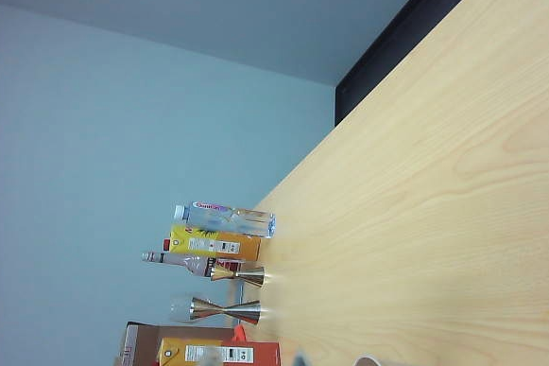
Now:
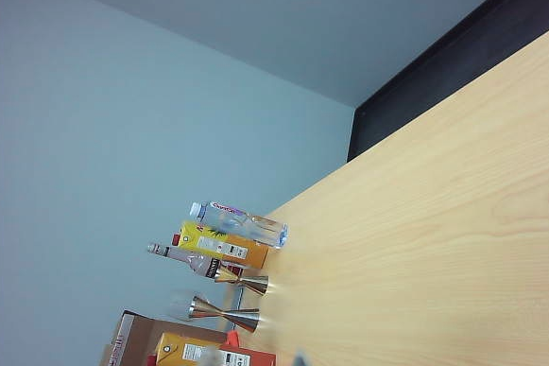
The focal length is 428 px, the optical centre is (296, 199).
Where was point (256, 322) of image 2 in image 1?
[258, 313]
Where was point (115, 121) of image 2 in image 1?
[96, 135]
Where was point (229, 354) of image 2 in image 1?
[231, 349]
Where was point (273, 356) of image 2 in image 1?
[276, 344]
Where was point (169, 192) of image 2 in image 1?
[161, 198]
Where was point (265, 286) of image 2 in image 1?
[261, 277]
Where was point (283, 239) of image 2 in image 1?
[272, 228]
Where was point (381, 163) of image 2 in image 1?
[350, 137]
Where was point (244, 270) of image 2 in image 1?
[241, 265]
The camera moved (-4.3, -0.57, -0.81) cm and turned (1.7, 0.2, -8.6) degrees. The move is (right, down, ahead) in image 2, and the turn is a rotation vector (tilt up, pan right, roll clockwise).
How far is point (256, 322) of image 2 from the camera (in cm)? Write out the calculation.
Same point in image 1: (258, 313)
Lens distortion: small
Without the rotation = (258, 313) rotated by (-1.7, -0.2, 8.6) degrees = (238, 320)
Parallax in x = 238 - 256 = -18 px
Pixels from centre = 238 - 296 = -58 px
Depth = (focal length * move right - pixels from centre * move ahead) / parallax = (428 * (-4.3) - (-58) * (-0.81)) / (-18) = (-1840.4 - 46.98) / (-18) = -1887.38 / (-18) = 104.9 cm
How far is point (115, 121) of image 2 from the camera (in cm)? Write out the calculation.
Same point in image 1: (96, 135)
Lens distortion: small
Without the rotation = (96, 135) rotated by (-1.7, -0.2, 8.6) degrees = (106, 119)
Parallax in x = 106 - 115 = -9 px, too small to triangulate
Depth by eye ~ 205.2 cm
